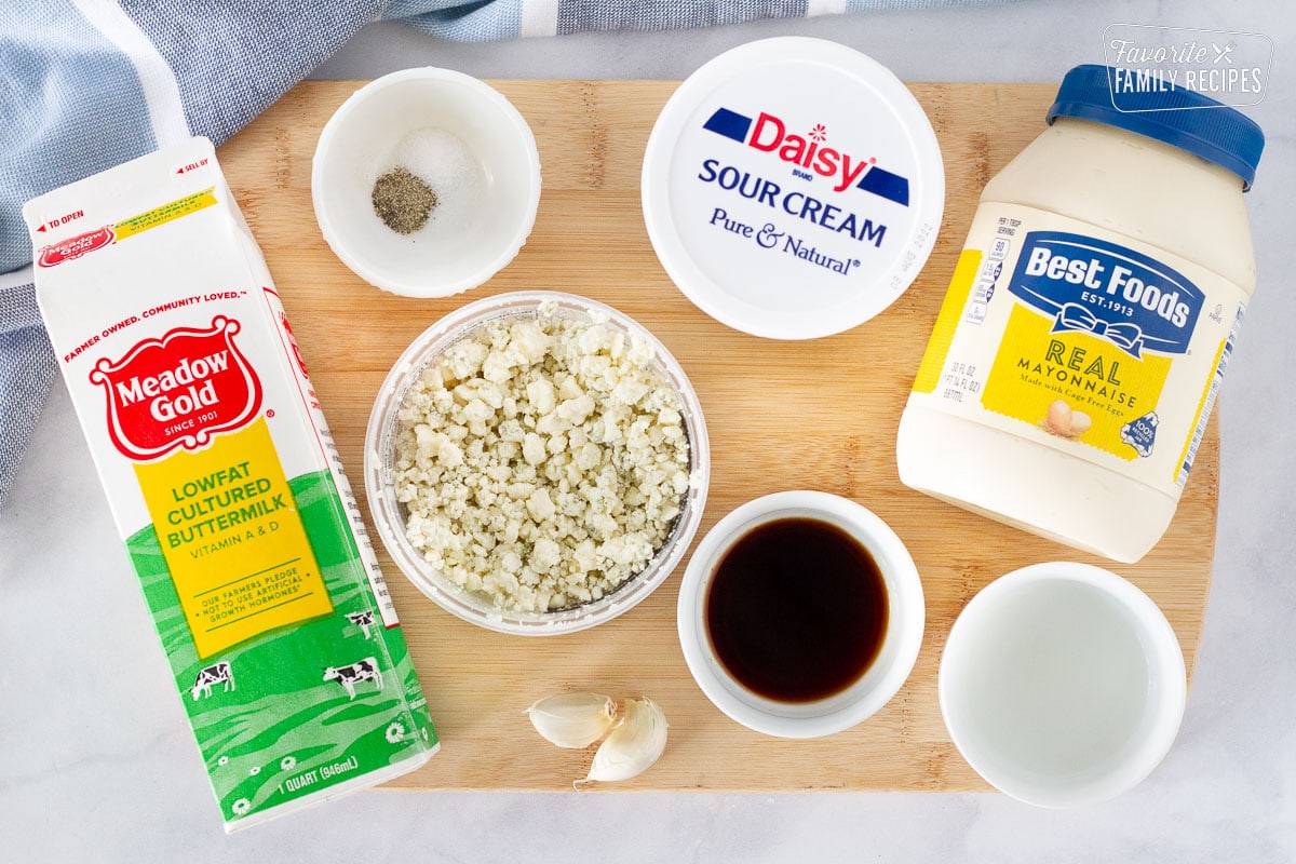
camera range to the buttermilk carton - 0.49 m
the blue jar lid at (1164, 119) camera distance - 0.48 m
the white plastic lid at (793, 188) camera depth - 0.52 m
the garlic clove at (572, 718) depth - 0.52 m
